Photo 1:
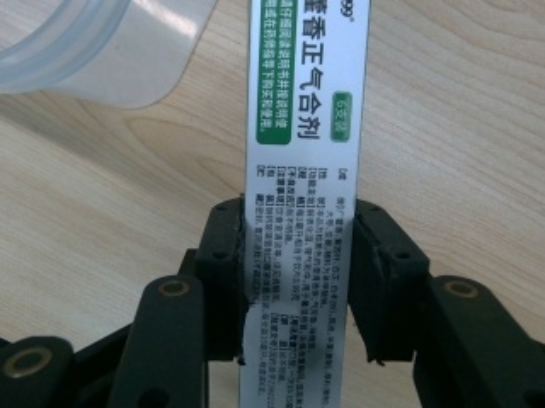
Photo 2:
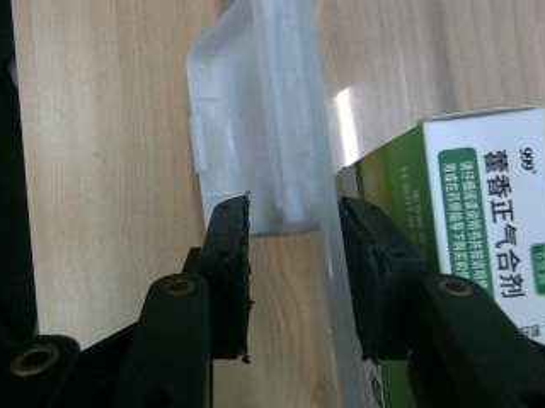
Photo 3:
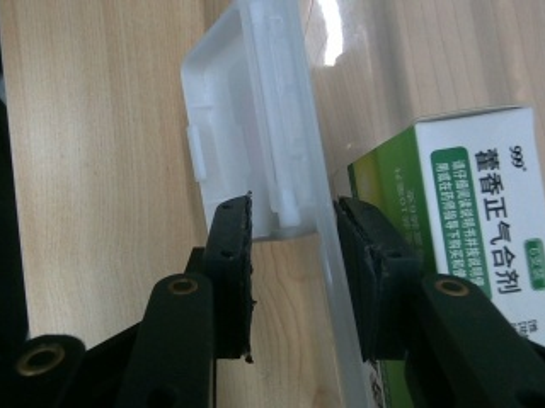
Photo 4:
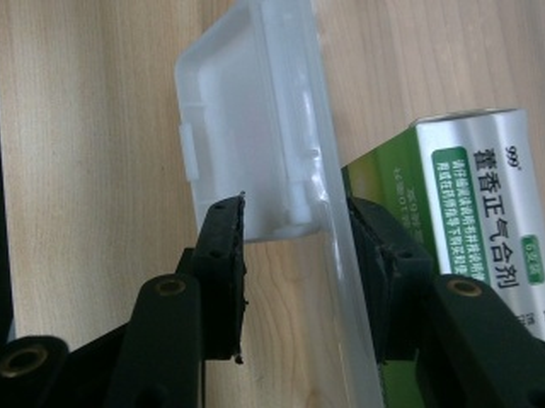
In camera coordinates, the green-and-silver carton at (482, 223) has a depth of 9.1 cm.
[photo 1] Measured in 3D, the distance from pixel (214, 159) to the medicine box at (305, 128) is 9.8 cm.
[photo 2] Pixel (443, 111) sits 18.2 cm from the camera.
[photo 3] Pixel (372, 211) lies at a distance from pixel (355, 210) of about 0.4 cm.
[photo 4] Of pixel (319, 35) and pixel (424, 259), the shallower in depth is pixel (424, 259).
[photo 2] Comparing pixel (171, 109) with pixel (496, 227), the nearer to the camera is pixel (496, 227).
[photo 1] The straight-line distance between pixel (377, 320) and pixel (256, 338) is 3.3 cm.
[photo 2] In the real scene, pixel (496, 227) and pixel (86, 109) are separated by 18.0 cm, point to point.
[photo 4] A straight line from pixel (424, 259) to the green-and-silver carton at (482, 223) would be 3.0 cm long.
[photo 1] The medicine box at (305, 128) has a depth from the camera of 8.9 cm.
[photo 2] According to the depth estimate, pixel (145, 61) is 18.2 cm from the camera.
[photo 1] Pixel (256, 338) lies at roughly 9.6 cm from the camera.
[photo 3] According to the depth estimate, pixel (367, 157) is 9.8 cm from the camera.
